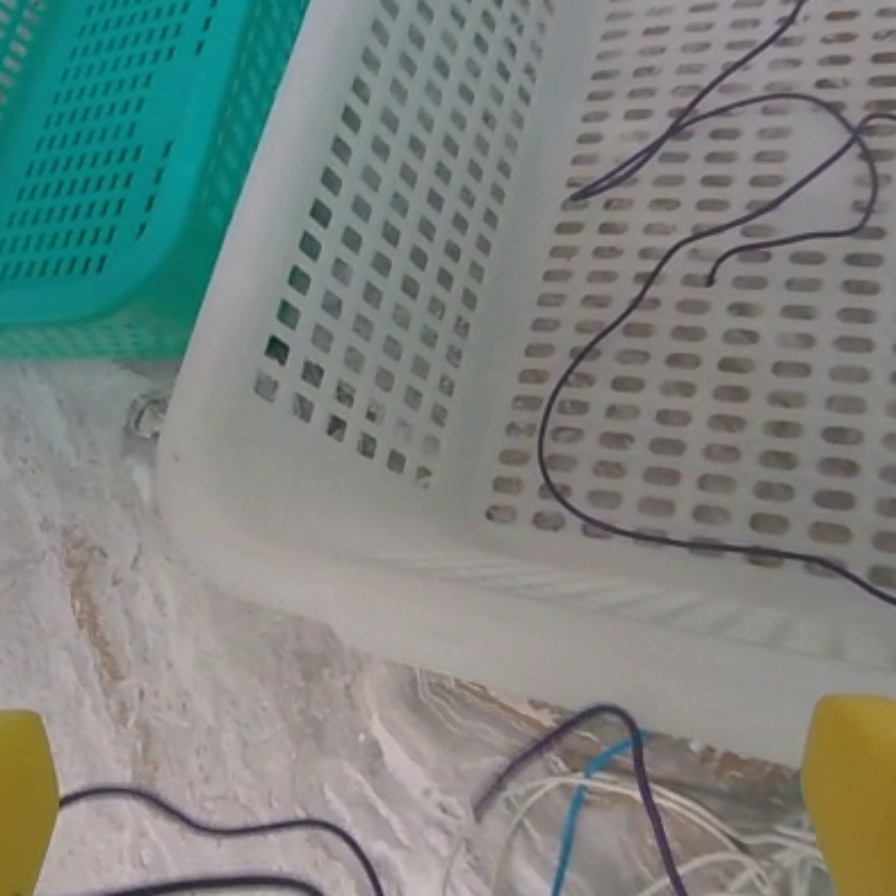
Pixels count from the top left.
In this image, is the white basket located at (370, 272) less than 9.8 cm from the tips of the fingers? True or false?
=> false
